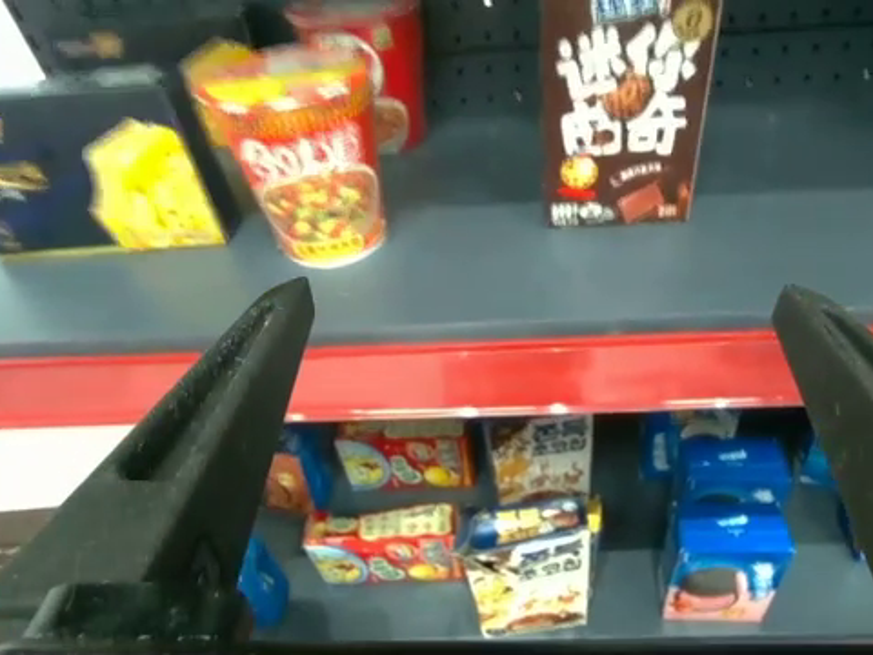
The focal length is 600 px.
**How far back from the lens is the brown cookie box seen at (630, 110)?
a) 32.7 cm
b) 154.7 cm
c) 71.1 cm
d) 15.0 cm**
a) 32.7 cm

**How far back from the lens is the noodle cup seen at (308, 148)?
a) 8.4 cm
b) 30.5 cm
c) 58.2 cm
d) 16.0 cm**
b) 30.5 cm

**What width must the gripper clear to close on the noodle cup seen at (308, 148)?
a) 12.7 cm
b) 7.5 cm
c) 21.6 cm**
b) 7.5 cm

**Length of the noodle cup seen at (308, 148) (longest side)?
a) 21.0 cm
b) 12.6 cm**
b) 12.6 cm

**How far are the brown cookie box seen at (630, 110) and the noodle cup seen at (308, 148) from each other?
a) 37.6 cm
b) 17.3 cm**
b) 17.3 cm

